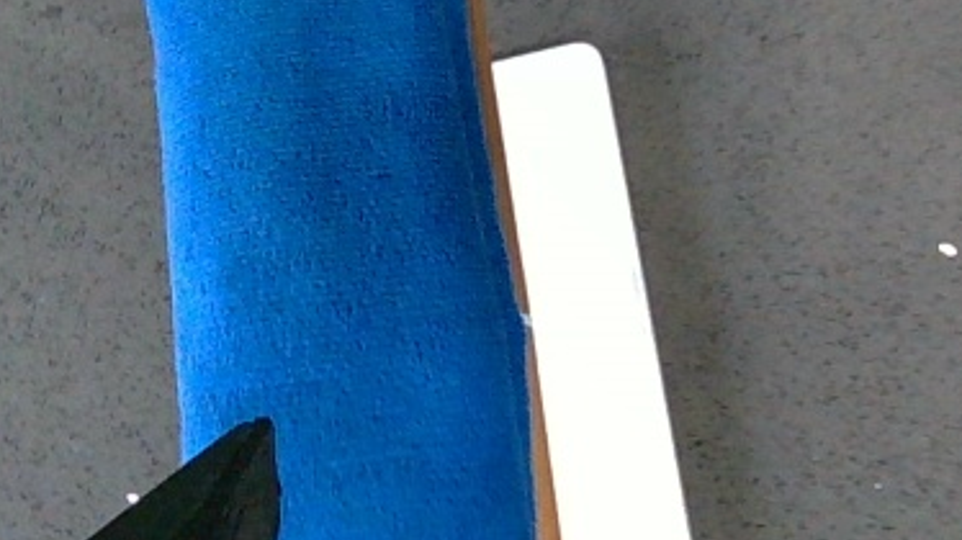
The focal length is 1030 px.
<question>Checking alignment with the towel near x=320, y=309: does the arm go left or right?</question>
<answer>Easy: left.</answer>
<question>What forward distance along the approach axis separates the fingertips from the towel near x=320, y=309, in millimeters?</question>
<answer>126 millimeters or so.</answer>
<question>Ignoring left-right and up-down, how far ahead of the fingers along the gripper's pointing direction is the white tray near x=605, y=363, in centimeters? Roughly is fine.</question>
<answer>Around 24 centimeters forward.</answer>
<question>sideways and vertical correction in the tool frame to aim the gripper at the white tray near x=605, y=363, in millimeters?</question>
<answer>Shift 2 millimeters left and 164 millimeters down.</answer>
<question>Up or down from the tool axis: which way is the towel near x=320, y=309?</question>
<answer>You'd move down.</answer>
